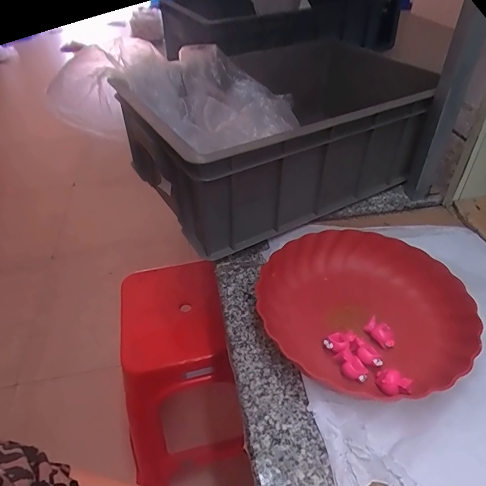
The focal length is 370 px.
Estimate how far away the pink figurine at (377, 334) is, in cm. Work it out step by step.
Edges: (368, 321), (394, 346)
Physical size ~ 4.1 cm
Size in pixels = sqrt((394 - 368)**2 + (346 - 321)**2) = 36 px
Depth = focal length * physical size / size in pixels = 370 * 4.1 / 36 = 42.1 cm
